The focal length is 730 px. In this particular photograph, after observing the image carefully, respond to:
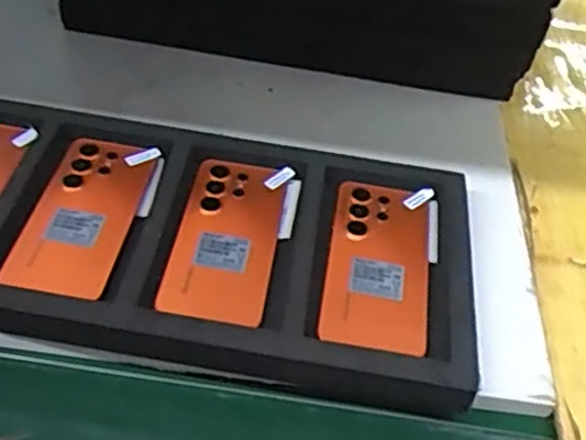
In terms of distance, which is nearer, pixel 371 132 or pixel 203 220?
pixel 203 220

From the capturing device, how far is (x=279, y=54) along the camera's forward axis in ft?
2.594

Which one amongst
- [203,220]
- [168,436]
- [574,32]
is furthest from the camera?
[574,32]

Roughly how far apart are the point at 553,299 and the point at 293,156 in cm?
24.3

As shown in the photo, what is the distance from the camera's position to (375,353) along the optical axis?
1.640ft

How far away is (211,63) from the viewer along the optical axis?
783 millimetres

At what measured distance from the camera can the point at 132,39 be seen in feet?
2.633

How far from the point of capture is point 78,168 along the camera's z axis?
0.611 metres

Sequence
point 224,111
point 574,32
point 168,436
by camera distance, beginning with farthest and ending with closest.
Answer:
1. point 574,32
2. point 224,111
3. point 168,436

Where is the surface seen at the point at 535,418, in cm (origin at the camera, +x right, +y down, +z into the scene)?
(17.2, 14.1, 52.6)

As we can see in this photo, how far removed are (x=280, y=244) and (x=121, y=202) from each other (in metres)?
0.133

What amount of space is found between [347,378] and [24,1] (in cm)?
61.2

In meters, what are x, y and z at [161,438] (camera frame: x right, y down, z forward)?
(-0.088, 0.146, 0.490)

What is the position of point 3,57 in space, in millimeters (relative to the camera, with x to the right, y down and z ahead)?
(-313, -175, 787)

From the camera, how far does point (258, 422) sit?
49.5 cm

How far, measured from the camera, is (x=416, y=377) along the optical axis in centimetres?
49.0

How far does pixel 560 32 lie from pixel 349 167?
44.6 cm

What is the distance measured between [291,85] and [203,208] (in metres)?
0.234

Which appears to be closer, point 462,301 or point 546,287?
point 462,301

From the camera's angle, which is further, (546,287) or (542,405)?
(546,287)

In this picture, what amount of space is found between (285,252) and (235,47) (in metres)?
0.303

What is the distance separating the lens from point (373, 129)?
72.5cm

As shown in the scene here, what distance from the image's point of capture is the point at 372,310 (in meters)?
0.538
